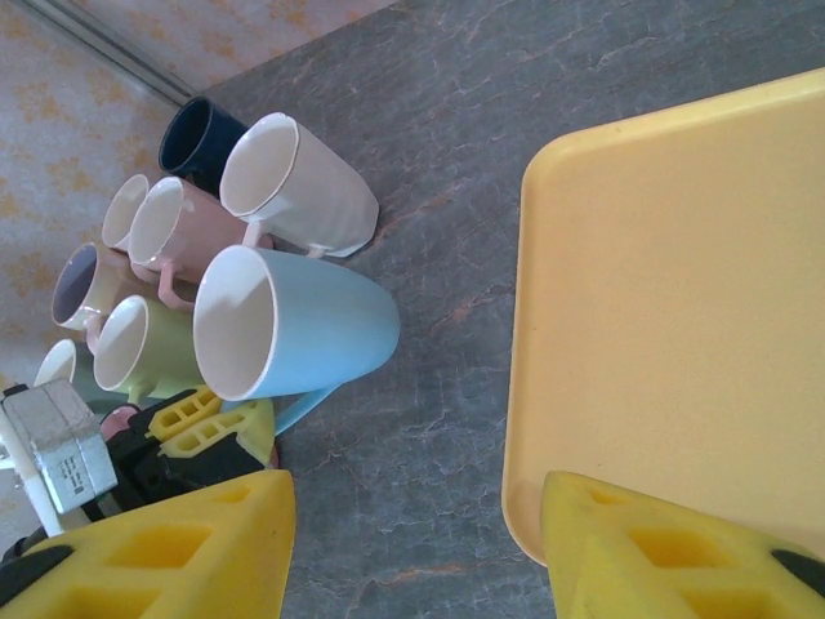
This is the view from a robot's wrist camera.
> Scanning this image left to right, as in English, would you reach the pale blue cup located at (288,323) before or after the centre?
before
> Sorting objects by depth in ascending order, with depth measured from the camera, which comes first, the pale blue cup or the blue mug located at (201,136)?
the pale blue cup
